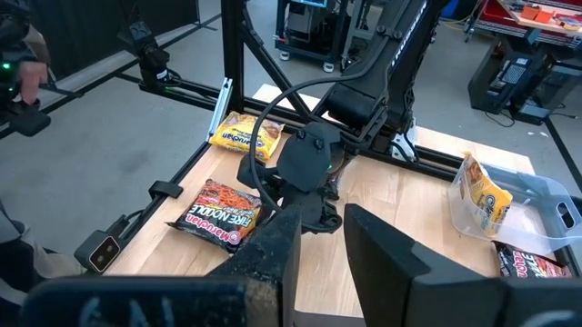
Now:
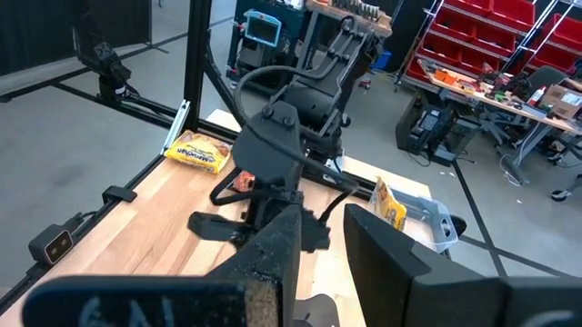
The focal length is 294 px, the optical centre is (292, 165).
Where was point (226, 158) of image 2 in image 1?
[277, 140]
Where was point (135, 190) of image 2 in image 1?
[180, 184]
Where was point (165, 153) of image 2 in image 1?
[210, 139]
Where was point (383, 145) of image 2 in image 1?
[453, 107]
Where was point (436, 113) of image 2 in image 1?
[524, 62]
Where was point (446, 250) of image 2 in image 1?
[568, 247]
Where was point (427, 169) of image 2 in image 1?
[511, 130]
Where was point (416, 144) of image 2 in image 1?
[496, 102]
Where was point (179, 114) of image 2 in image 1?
[222, 95]
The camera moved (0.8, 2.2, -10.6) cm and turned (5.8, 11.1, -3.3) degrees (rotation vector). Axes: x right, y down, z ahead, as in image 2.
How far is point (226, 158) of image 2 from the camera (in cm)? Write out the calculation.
Same point in image 1: (277, 140)
Lens distortion: small
Without the rotation = (277, 140) rotated by (-5.8, -11.1, 3.3) degrees = (219, 167)
Shift in y = 167 − 158 = 9 px, too small to triangulate
Estimated depth ≈ 75.3 cm
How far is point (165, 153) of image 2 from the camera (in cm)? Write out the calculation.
Same point in image 1: (210, 139)
Lens distortion: small
Without the rotation = (210, 139) rotated by (-5.8, -11.1, 3.3) degrees = (146, 161)
Shift in x = 146 − 165 = -19 px
Pixels from centre = 146 − 292 = -146 px
Depth = (focal length × move right − pixels from centre × move ahead) / shift = (294 × 0.8 − (-146) × (-10.6)) / (-19) = (235.2 − 1547.6) / (-19) = -1312.4 / (-19) = 69.1 cm
